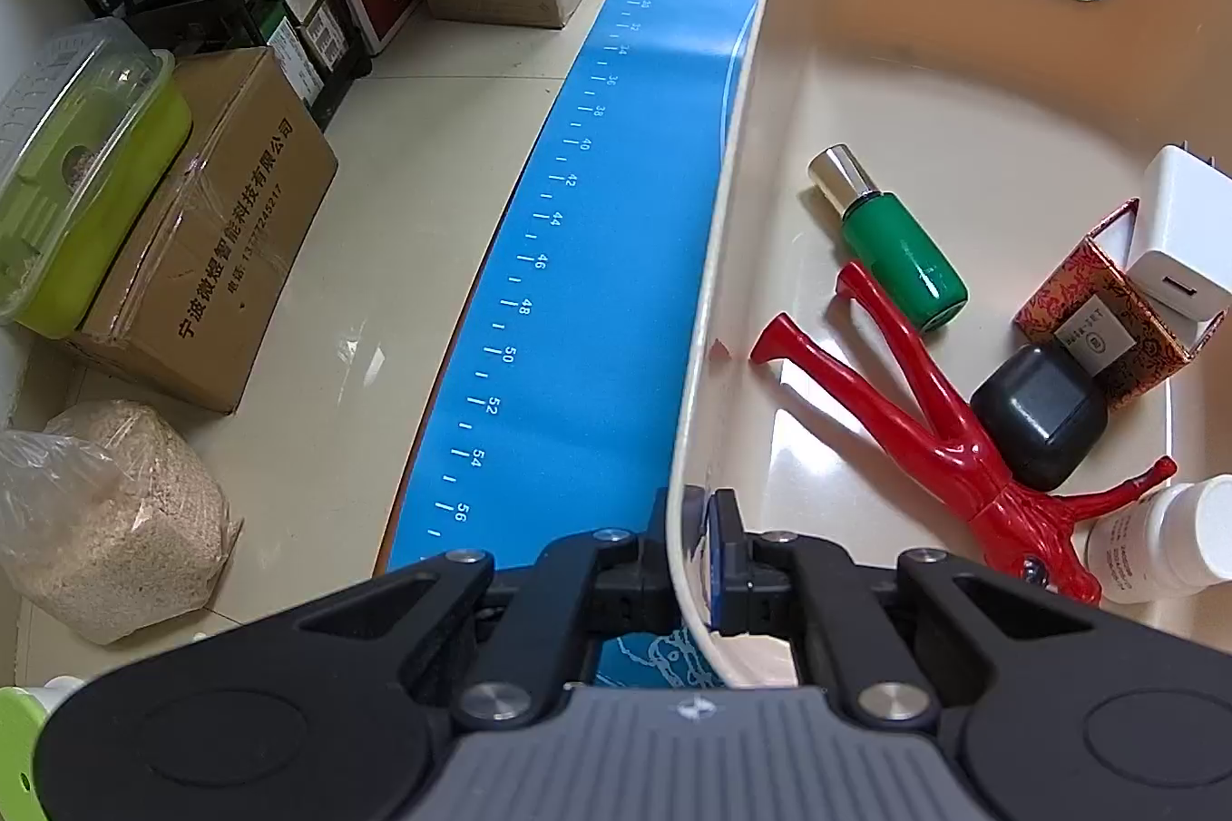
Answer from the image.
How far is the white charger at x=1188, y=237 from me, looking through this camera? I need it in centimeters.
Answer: ~16.4 centimeters.
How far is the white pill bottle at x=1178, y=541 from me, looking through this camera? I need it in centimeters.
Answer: ~14.8 centimeters.
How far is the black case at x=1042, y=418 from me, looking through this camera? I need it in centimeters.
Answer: ~20.0 centimeters.
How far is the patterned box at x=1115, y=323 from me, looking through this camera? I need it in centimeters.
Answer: ~19.2 centimeters.
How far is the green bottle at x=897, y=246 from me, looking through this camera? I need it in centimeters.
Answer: ~22.6 centimeters.
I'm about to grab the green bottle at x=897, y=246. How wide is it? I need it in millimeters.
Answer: ~26 millimeters.
